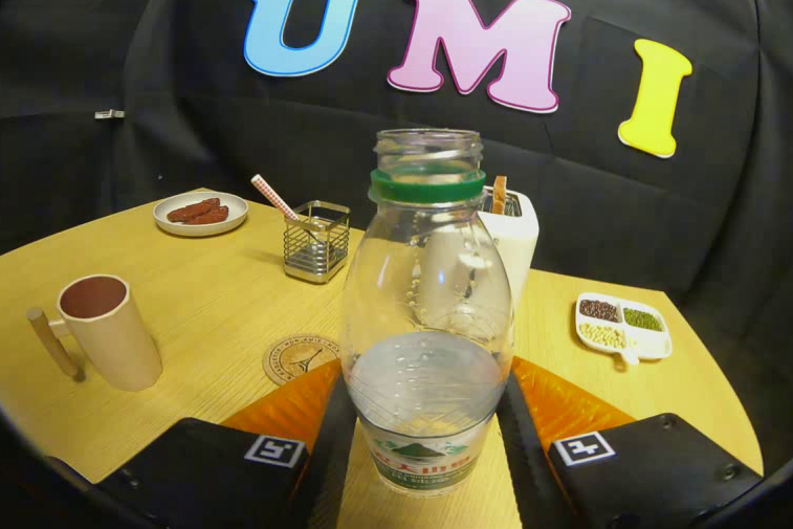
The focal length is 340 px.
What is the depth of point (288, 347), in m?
0.322
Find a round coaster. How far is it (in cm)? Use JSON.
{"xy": [301, 351], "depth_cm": 32.0}
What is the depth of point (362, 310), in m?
0.098
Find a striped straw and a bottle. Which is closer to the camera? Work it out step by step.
Striped straw: at (259, 186), depth ≈ 42.4 cm
Bottle: at (426, 340), depth ≈ 9.2 cm
Comparison: 9.2 < 42.4
Closer: bottle
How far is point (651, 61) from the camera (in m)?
0.556
